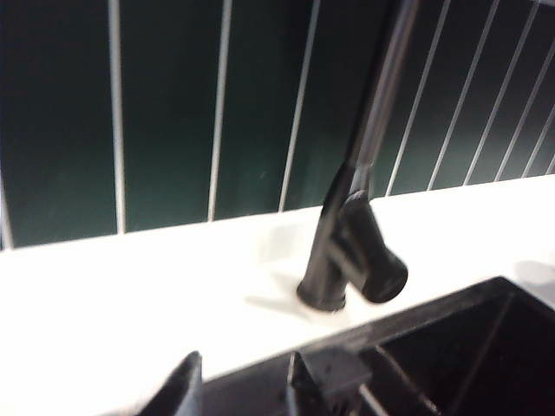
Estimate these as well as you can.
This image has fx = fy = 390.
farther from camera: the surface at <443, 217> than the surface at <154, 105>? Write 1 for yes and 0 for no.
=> 1
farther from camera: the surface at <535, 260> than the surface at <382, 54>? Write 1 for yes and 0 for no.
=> 1
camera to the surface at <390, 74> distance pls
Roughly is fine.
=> Estimated at 0.28 m.
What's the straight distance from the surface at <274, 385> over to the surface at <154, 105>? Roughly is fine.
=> They're about 0.22 m apart.
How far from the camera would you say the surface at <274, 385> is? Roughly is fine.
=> 0.28 m, roughly.
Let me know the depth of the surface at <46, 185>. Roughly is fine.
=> Its depth is about 0.28 m.
